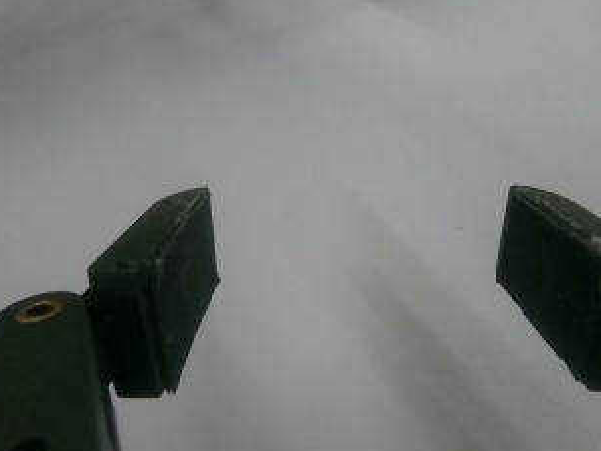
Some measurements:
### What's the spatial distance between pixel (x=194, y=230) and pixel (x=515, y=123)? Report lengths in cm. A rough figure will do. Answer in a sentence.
Taking depth into account, pixel (x=194, y=230) and pixel (x=515, y=123) are 15 centimeters apart.

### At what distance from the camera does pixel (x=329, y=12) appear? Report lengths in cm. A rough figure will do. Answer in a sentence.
Seen from the camera, pixel (x=329, y=12) lies at a depth of 27 centimeters.

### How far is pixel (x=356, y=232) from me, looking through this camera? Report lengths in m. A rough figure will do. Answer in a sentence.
The camera is separated from pixel (x=356, y=232) by 0.17 meters.

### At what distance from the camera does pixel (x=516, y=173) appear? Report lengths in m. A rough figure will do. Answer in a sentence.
The depth of pixel (x=516, y=173) is 0.17 meters.

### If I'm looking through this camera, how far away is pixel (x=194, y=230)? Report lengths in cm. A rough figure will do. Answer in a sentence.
The camera is separated from pixel (x=194, y=230) by 9 centimeters.

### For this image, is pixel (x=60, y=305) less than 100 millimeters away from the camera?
Yep.

